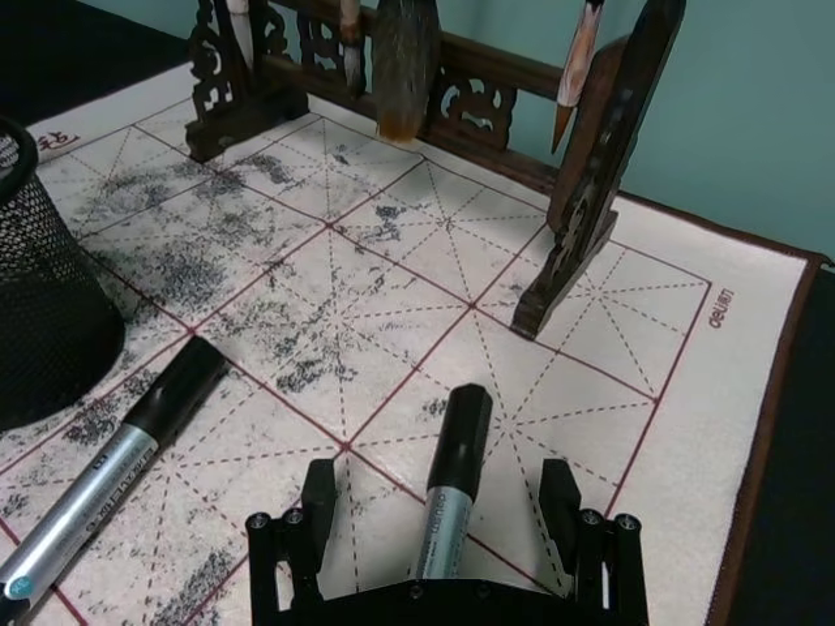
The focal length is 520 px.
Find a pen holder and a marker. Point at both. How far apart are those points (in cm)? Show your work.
Pen holder: at (61, 329), depth ≈ 20.3 cm
Marker: at (154, 420), depth ≈ 19.8 cm
Offset across the image ≈ 5.3 cm
Depth offset = 20.3 − 19.8 = 0.5 cm
Straight-line distance = √(offset across the image² + depth offset²) = √(5.3² + 0.5²) = 5.3 cm
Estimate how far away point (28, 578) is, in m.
0.162
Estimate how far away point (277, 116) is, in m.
0.374
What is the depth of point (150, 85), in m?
0.414
